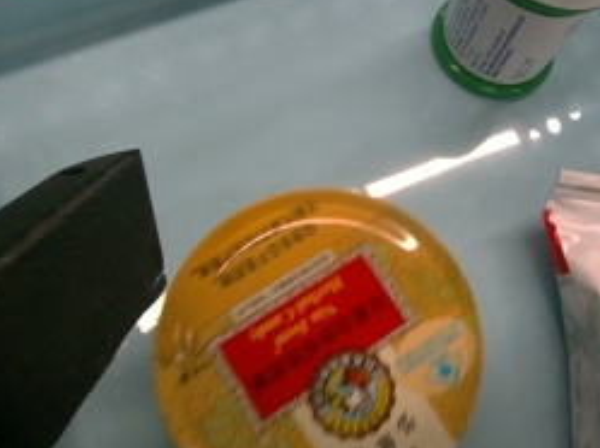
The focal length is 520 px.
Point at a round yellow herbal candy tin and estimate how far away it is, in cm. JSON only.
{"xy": [319, 357], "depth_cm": 11.1}
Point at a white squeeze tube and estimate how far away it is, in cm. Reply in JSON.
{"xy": [598, 213], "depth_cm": 13.7}
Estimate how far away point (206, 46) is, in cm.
15.5
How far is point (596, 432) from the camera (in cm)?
12.3
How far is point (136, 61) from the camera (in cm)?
15.1
